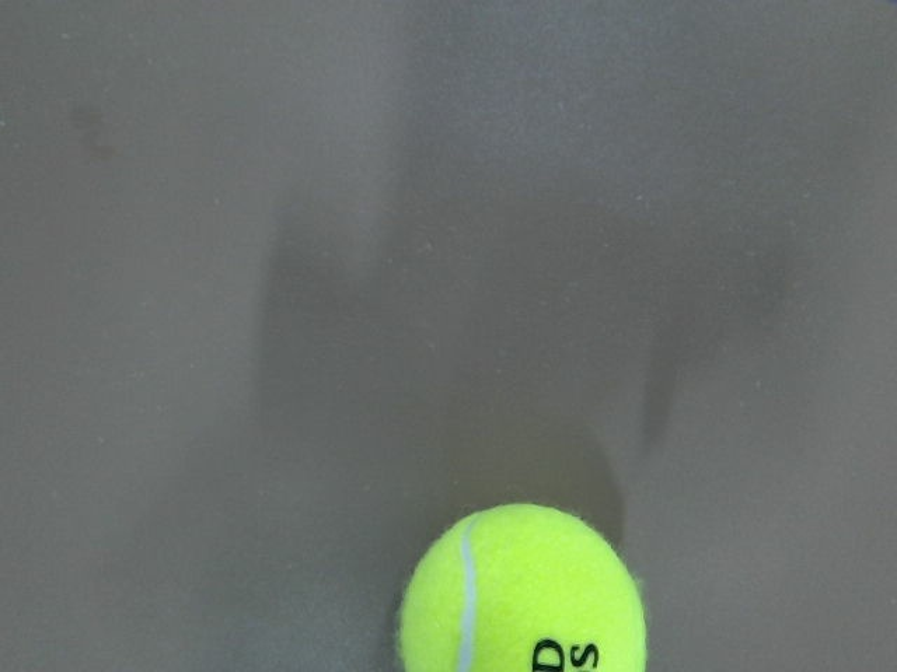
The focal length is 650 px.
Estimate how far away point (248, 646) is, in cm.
22.5
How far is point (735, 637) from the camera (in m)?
0.224
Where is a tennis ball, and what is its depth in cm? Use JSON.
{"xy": [522, 588], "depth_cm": 16.1}
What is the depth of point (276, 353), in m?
0.210
